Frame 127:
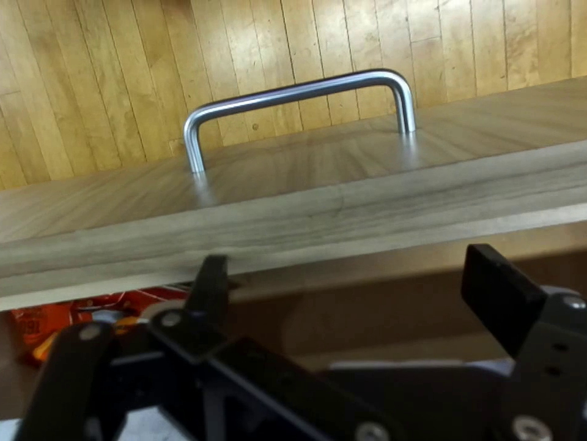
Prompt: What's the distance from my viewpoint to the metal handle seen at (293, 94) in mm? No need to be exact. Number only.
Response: 217

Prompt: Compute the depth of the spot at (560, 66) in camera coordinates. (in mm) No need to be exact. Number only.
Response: 914

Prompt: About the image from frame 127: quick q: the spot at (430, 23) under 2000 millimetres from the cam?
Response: Yes

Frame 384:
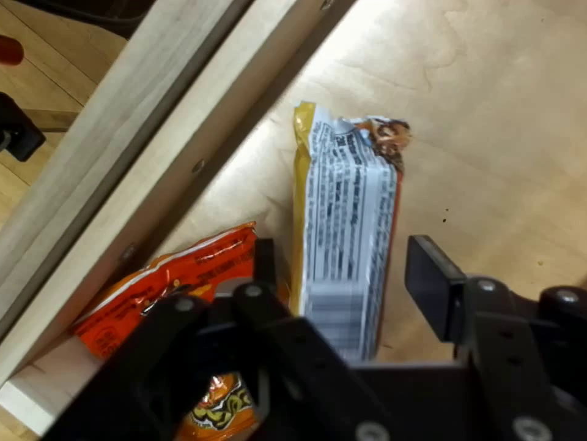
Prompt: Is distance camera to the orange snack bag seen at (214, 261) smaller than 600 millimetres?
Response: Yes

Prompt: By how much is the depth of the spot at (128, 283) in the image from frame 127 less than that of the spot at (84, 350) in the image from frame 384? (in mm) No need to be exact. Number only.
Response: 77

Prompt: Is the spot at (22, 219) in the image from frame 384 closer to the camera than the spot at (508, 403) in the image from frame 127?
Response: No

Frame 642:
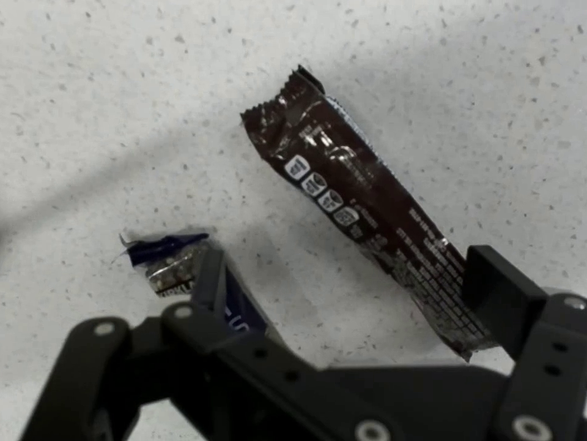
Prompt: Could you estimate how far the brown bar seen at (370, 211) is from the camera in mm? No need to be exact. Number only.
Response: 161

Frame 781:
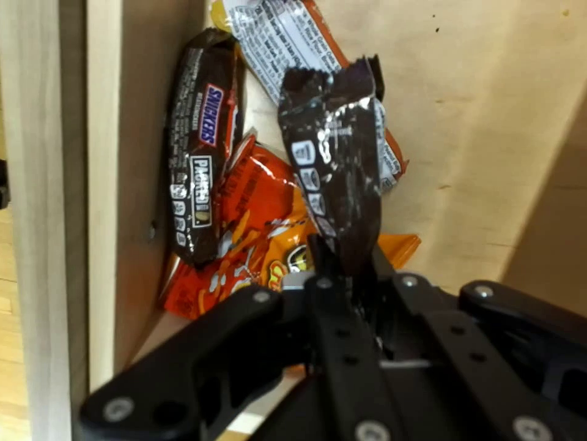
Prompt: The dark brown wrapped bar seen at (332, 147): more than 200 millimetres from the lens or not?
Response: No

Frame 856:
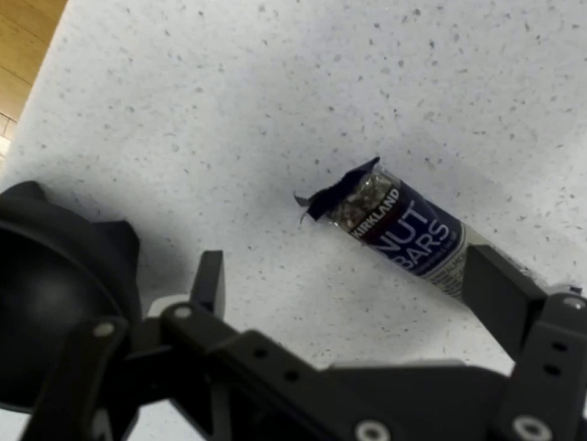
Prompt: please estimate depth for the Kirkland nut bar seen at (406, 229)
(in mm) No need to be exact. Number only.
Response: 212

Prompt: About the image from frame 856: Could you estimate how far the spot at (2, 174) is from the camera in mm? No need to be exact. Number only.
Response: 224

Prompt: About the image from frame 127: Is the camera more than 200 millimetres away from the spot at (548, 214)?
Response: No

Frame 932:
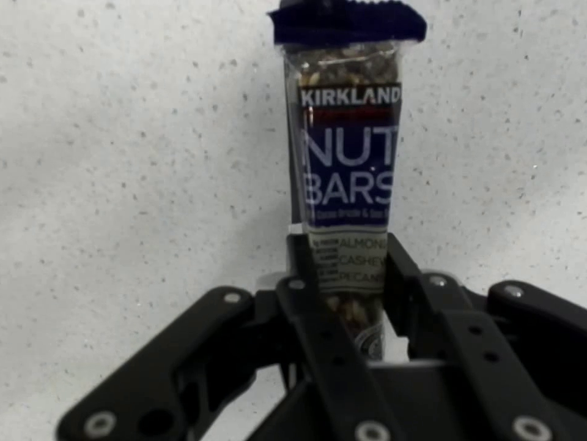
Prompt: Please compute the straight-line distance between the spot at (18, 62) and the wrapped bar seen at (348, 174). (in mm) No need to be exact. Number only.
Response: 145

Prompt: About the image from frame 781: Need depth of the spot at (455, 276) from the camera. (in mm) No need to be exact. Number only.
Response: 279

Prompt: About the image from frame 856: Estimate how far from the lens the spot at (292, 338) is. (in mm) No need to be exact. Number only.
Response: 271

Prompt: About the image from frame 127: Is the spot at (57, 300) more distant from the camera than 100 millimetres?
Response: Yes

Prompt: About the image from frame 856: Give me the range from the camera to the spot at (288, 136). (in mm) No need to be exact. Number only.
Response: 210

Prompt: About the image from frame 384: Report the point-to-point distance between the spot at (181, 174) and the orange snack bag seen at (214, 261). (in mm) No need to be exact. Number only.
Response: 57

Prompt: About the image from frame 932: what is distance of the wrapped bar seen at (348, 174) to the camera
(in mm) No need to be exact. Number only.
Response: 135

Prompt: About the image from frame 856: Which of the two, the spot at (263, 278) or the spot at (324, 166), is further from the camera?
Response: spot at (263, 278)

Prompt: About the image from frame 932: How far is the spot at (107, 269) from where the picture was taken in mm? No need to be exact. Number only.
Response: 221

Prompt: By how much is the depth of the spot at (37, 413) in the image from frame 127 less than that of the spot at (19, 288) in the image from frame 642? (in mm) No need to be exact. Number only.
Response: 144

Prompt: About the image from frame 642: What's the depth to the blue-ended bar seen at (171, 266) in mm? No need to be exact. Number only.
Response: 196

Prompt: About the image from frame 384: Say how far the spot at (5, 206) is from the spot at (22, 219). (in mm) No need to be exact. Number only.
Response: 1100

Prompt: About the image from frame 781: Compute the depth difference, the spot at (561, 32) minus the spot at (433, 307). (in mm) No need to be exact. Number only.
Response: 103

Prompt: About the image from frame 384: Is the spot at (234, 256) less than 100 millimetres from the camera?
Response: No

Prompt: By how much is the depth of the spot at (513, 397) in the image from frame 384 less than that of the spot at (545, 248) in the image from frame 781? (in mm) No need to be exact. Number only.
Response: 185

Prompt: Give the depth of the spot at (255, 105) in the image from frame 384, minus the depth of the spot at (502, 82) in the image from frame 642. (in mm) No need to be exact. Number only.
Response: 81

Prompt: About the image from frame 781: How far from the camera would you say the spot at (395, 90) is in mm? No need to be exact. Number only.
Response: 236

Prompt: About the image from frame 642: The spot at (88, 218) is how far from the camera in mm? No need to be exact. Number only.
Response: 205

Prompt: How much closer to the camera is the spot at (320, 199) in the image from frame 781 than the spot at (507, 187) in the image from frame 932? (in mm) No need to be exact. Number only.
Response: 87

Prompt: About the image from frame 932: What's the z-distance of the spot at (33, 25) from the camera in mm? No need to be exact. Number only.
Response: 171

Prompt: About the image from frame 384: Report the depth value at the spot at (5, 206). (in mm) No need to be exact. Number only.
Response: 1069

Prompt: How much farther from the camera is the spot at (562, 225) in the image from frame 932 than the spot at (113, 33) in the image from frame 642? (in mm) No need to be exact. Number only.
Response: 59

